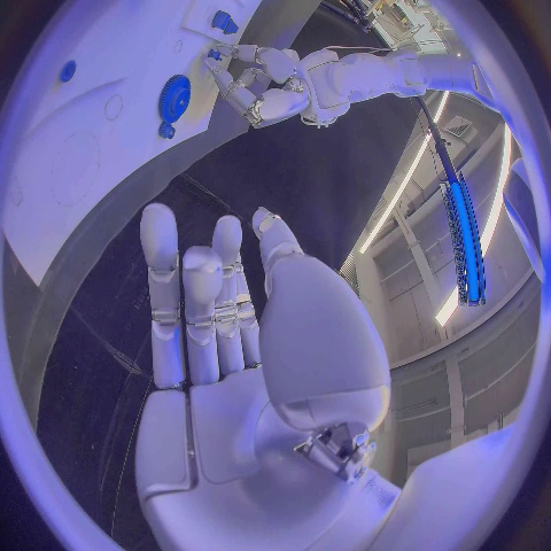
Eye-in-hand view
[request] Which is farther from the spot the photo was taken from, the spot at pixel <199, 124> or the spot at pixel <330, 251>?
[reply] The spot at pixel <330, 251>
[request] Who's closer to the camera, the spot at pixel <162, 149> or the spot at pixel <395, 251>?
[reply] The spot at pixel <162, 149>
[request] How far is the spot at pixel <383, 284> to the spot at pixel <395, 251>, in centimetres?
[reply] 55.1cm
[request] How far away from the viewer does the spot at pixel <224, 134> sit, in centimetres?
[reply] 40.8cm
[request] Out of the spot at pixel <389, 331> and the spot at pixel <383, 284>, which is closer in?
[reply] The spot at pixel <389, 331>
